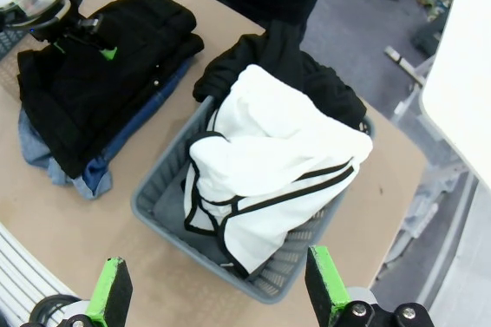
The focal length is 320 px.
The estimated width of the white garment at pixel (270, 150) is eighteen centimetres.
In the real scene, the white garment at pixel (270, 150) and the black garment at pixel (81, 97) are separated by twenty-eight centimetres, point to point.
